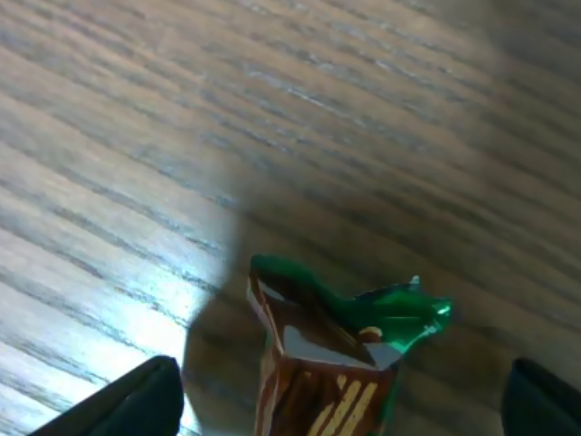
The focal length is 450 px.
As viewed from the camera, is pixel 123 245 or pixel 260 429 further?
pixel 123 245

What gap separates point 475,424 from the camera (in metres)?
0.095

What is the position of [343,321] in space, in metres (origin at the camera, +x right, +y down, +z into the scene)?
(0.010, 0.020, 0.085)

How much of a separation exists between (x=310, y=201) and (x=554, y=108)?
0.055 meters

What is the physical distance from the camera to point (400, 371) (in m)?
0.097

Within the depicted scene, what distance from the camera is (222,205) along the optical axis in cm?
10.1

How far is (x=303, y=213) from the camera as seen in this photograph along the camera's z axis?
0.322ft

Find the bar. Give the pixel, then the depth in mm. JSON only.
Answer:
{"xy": [321, 381], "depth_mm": 78}

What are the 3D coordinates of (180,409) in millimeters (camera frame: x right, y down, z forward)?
(-24, 42, 100)

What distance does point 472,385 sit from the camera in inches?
3.74

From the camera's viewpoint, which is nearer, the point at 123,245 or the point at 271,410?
the point at 271,410

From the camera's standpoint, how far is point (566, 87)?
0.089 meters

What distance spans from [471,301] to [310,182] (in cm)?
4.3

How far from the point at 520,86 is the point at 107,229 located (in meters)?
0.095

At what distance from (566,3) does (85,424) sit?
0.117 metres

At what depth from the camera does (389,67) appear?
0.094 metres

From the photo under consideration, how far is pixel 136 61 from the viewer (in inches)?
4.00
